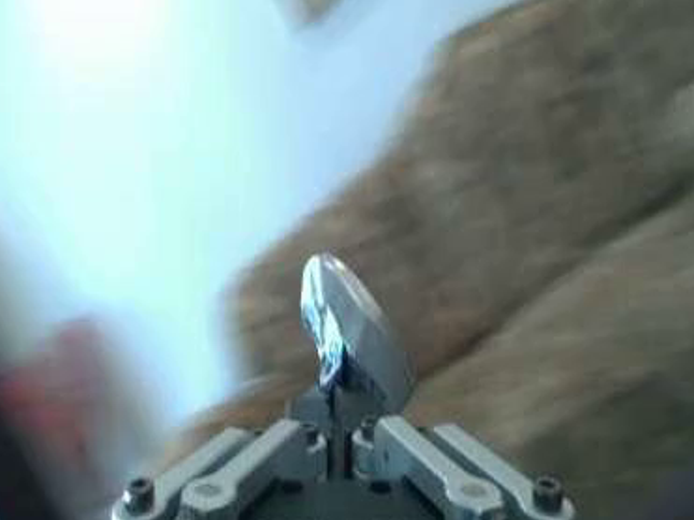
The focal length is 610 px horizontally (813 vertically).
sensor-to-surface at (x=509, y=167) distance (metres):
1.3
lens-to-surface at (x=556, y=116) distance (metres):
1.3
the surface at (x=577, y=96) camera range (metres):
1.3
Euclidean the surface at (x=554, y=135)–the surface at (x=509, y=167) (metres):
0.1
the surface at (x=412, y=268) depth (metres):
1.4
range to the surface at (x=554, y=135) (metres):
1.3
